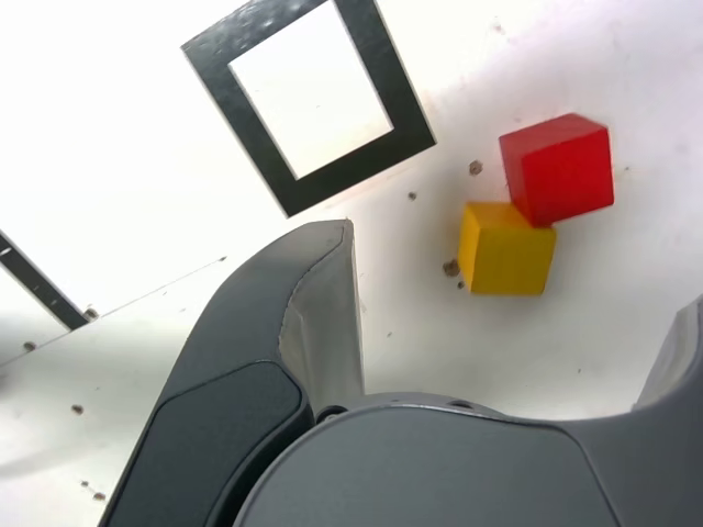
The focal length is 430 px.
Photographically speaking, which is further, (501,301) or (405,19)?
(501,301)

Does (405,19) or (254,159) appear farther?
(254,159)

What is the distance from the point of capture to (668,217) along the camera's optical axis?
0.252m

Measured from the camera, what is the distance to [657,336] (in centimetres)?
29.3

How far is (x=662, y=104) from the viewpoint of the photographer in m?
0.223

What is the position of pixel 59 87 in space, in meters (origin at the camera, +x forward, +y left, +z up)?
(0.230, 0.156, 0.096)

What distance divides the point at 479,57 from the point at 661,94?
98 mm

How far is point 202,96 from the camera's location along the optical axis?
9.04 inches

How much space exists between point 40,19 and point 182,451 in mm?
251

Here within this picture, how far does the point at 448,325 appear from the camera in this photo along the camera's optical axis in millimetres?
296

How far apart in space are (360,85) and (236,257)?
0.425 ft

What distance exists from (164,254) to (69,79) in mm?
109

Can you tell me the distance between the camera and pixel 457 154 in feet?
0.786

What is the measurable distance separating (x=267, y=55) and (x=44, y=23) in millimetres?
114

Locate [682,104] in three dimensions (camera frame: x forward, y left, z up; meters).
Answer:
(0.223, -0.176, 0.084)

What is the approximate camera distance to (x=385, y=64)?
219 mm

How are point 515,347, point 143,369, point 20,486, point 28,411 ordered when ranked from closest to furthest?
point 515,347
point 143,369
point 28,411
point 20,486

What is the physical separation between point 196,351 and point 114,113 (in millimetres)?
211

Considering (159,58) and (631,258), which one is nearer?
(159,58)

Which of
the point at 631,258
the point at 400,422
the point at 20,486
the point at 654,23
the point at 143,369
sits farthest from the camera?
the point at 20,486

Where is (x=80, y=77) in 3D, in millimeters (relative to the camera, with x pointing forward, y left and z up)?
(227, 143, 100)

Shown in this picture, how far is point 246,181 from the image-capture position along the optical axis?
25.2 centimetres

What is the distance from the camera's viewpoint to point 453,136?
0.772 ft
